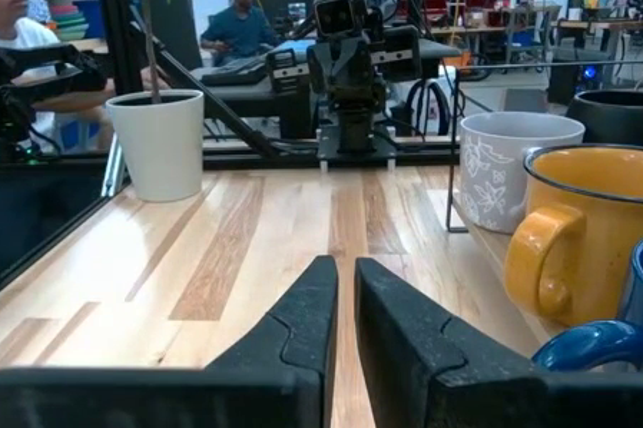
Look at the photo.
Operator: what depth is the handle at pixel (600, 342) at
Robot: approximately 18.5 centimetres
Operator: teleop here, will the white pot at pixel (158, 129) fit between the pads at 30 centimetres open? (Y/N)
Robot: Y
